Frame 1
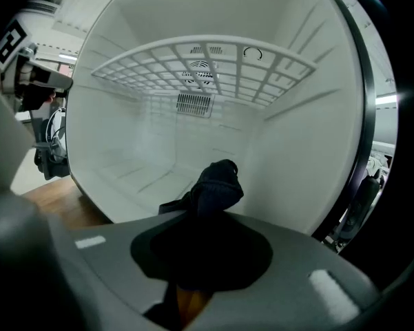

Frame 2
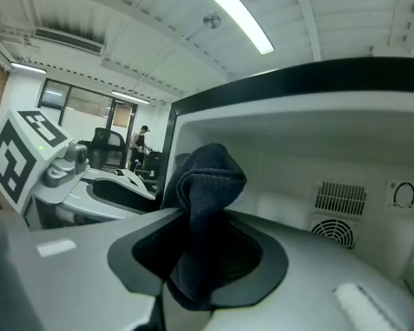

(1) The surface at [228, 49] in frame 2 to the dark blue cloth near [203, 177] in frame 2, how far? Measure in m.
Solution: 2.500
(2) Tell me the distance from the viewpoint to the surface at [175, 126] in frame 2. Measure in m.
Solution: 0.142
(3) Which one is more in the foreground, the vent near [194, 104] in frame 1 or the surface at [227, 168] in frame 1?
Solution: surface at [227, 168] in frame 1
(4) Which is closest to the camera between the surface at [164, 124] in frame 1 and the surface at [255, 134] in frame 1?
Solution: surface at [255, 134] in frame 1
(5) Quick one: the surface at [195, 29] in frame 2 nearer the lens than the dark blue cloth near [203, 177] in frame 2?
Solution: No
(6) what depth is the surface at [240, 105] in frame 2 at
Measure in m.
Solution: 0.083
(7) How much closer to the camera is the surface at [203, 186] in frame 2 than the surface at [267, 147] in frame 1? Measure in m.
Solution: 0.049
